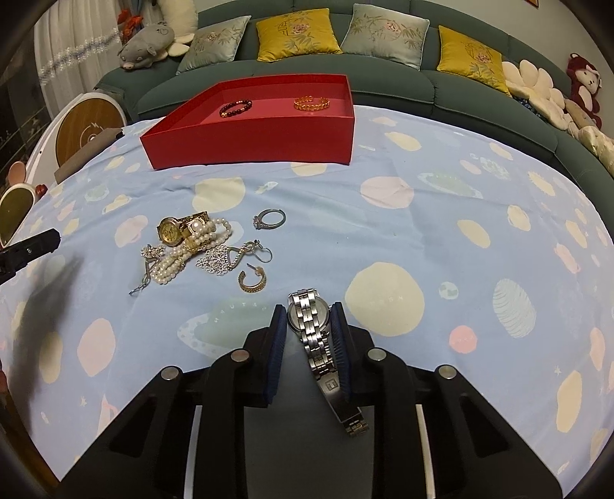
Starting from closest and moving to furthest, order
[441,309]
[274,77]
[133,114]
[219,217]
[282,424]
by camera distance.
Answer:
[282,424], [441,309], [219,217], [274,77], [133,114]

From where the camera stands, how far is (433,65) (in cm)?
80.4

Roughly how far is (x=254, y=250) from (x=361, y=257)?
0.232 feet

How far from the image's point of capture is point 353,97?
708 millimetres

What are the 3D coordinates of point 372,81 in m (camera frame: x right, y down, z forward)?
(0.229, -0.592, 0.662)

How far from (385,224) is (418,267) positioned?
0.042 metres

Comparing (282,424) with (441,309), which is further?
(441,309)

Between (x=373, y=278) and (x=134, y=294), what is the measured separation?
6.56 inches

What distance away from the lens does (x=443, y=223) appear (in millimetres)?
167

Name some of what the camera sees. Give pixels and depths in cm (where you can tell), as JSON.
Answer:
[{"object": "ring", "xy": [271, 219]}, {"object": "gold watch", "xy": [173, 230], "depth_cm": 16.0}, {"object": "silver watch", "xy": [313, 326], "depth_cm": 11.8}]

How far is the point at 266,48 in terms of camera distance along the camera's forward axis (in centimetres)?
86.0

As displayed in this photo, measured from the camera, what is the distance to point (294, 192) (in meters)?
0.190

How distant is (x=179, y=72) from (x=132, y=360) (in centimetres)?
156.1

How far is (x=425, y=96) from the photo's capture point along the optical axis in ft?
2.113

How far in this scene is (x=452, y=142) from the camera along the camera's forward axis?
258 mm

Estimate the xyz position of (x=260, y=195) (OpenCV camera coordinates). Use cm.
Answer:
(-3.9, -4.4, 19.0)

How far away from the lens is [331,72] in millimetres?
693

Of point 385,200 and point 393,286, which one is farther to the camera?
point 385,200
